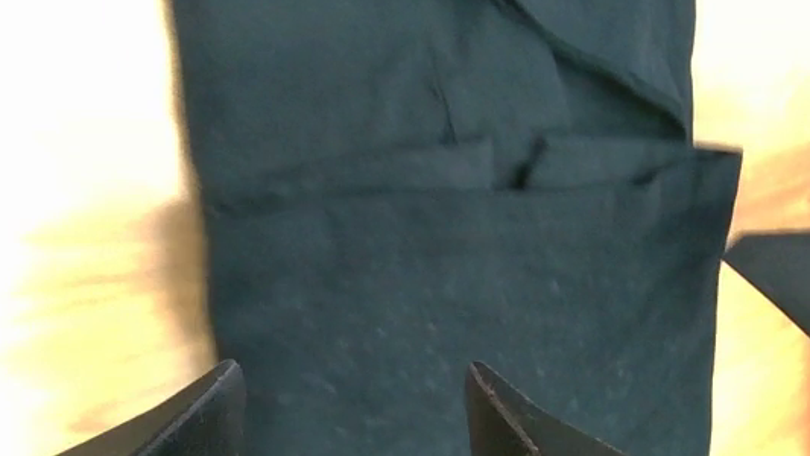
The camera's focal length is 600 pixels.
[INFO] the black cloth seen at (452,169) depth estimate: 23.3 centimeters
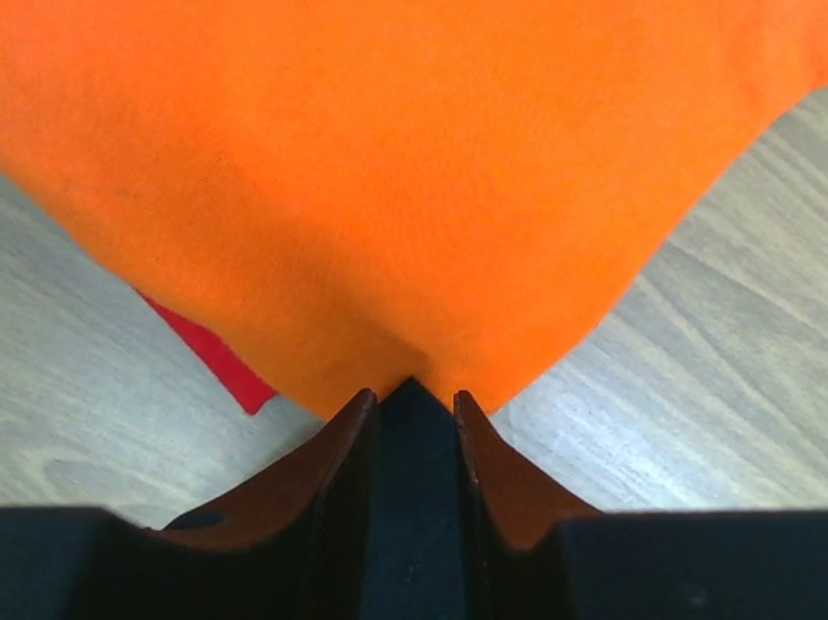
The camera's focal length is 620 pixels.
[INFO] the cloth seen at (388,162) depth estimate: 13.2 centimeters
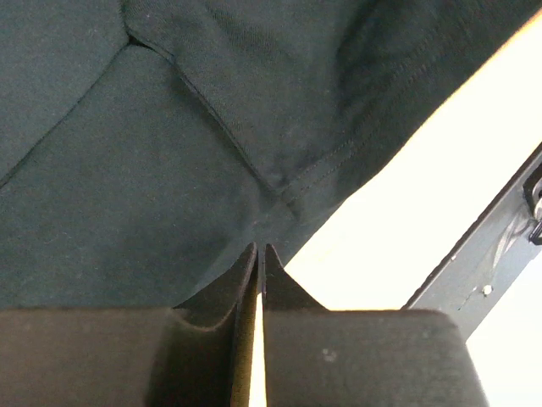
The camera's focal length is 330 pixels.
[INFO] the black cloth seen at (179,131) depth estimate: 13.9 centimeters
